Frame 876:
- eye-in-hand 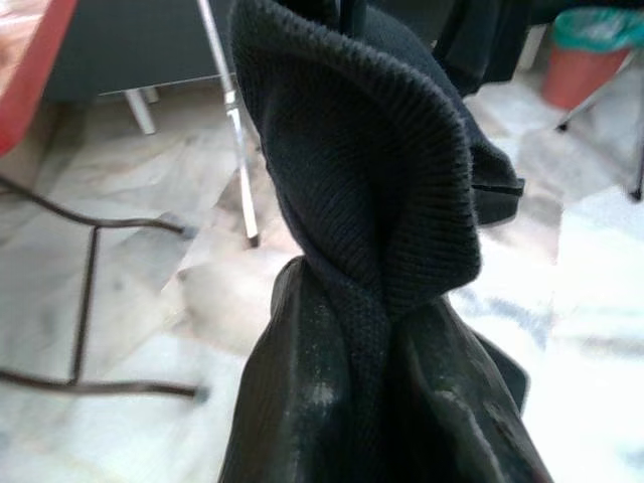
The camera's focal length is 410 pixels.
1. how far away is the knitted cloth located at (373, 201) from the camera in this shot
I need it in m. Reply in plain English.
From where the picture was taken, the knitted cloth located at (373, 201) is about 0.067 metres away.
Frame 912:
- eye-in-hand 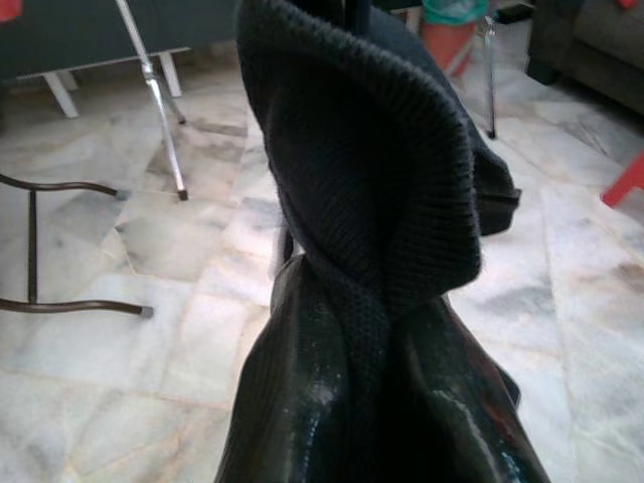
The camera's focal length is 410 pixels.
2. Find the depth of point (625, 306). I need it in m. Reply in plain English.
Judging by eye, point (625, 306) is 0.994 metres from the camera.
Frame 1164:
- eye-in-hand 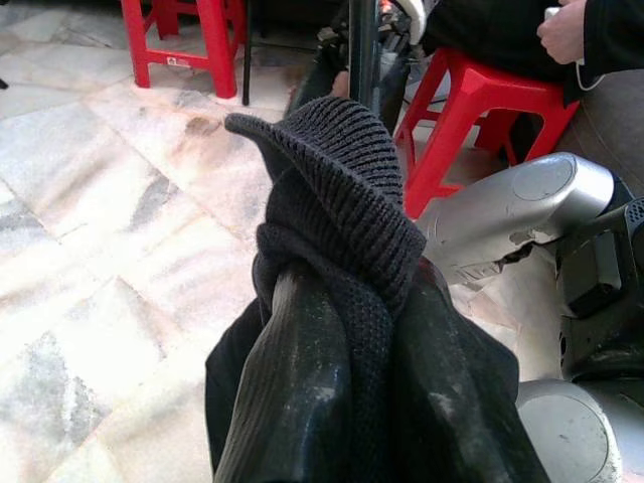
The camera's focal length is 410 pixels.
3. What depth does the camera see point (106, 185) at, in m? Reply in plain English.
Judging by eye, point (106, 185) is 1.119 metres from the camera.
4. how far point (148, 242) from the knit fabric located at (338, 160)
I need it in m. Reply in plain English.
The knit fabric located at (338, 160) lies at a distance from point (148, 242) of about 1.068 metres.
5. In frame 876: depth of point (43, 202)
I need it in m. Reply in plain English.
Point (43, 202) has a depth from the camera of 0.867 metres.
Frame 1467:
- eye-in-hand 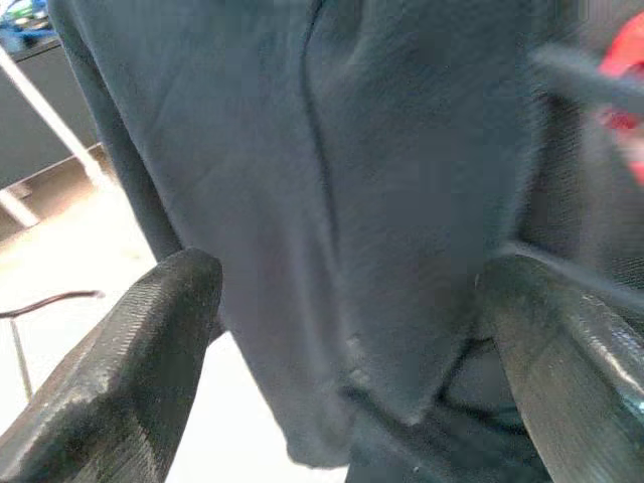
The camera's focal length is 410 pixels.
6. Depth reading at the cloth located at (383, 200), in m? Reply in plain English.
The estimated depth of the cloth located at (383, 200) from the camera is 0.104 metres.
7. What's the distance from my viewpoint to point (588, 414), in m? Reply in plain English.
The range from the camera to point (588, 414) is 0.062 metres.
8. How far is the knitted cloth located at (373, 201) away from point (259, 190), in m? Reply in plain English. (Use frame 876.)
The knitted cloth located at (373, 201) and point (259, 190) are 1.174 metres apart.
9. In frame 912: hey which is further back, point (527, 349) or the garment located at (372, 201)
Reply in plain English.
Of point (527, 349) and the garment located at (372, 201), the one farther from the camera is point (527, 349).
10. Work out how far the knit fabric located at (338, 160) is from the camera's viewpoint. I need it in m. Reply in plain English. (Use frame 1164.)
Judging by eye, the knit fabric located at (338, 160) is 0.072 metres from the camera.
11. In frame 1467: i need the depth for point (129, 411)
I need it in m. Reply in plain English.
Along the camera's viewing axis, point (129, 411) is 0.057 metres out.
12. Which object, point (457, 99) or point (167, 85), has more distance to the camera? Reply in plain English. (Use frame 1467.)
Between point (457, 99) and point (167, 85), the one lying at greater depth is point (167, 85).
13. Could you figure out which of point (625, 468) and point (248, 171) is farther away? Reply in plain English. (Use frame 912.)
Of point (625, 468) and point (248, 171), the more remote from the camera is point (248, 171).
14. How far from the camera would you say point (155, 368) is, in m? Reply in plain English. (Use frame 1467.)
Point (155, 368) lies at roughly 0.063 metres from the camera.
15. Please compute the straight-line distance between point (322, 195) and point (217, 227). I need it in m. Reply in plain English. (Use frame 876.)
The distance of point (322, 195) from point (217, 227) is about 1.095 metres.
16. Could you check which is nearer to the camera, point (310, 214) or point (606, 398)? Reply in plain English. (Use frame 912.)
In the depth comparison of point (310, 214) and point (606, 398), the closer one is point (310, 214).
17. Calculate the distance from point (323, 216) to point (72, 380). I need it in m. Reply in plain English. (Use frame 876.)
The direct distance between point (323, 216) and point (72, 380) works out to 0.848 metres.
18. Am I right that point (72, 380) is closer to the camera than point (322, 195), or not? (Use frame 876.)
No
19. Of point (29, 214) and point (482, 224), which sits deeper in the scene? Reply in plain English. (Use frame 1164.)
Between point (482, 224) and point (29, 214), the one that lies farther from the camera is point (29, 214).
